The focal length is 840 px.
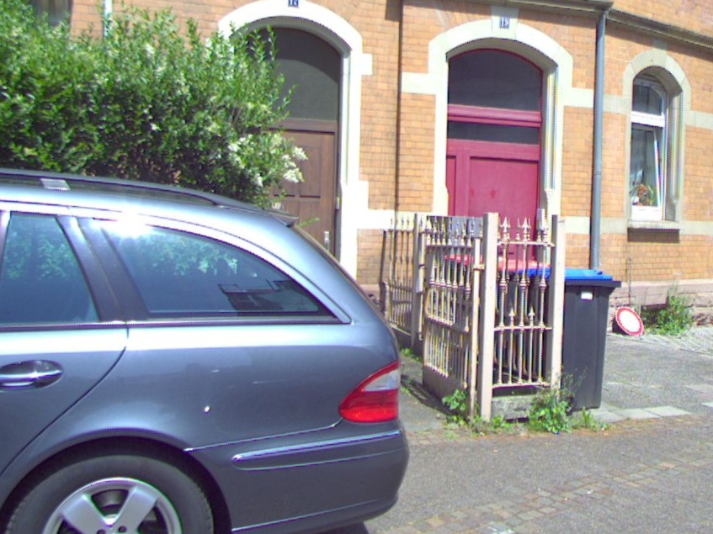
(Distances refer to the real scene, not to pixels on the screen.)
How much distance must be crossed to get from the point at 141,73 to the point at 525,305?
296cm

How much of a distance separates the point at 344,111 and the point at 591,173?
10.3 ft

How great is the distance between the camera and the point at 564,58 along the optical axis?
9733mm

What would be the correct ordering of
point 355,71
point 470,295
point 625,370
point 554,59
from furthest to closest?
point 554,59
point 355,71
point 625,370
point 470,295

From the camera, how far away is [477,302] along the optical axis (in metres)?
7.15

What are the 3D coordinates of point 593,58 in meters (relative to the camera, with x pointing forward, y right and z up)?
(9.83, 2.86, 2.42)

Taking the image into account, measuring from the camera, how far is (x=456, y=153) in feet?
31.7

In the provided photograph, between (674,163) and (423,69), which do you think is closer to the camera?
(423,69)

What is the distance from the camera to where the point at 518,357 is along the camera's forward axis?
259 inches

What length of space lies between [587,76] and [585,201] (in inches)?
57.1

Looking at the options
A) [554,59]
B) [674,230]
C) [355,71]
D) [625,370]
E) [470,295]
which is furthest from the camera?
[674,230]

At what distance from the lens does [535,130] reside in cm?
1018

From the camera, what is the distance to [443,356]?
21.6 feet

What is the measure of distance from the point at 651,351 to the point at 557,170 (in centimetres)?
233

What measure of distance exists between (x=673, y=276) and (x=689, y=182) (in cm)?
131

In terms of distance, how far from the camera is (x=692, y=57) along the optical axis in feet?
36.8

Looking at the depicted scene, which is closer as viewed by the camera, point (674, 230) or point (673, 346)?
point (673, 346)

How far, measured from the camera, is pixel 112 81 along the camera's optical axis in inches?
183

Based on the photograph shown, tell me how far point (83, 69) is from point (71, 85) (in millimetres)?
108

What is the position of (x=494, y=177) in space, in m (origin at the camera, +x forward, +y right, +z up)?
(9.84, 1.65, 1.03)

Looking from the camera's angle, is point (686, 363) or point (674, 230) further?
point (674, 230)

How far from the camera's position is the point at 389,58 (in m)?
9.22

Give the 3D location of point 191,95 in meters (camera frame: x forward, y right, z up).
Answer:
(4.82, -0.93, 0.95)
